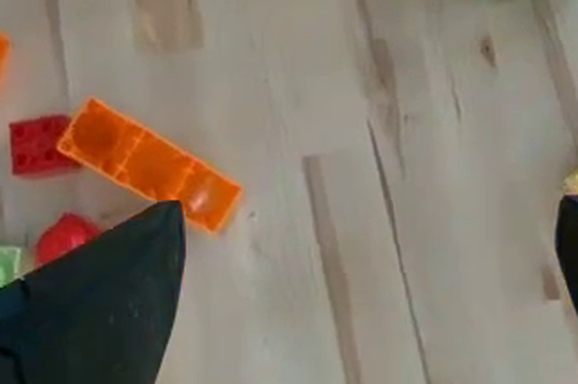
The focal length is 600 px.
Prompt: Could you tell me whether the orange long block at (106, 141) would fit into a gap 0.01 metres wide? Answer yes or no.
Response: no

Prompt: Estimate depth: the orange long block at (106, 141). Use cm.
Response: 30.9

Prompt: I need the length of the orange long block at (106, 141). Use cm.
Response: 9.6

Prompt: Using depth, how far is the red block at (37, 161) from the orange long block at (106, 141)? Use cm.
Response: 5.5

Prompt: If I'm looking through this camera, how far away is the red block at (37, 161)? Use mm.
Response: 333

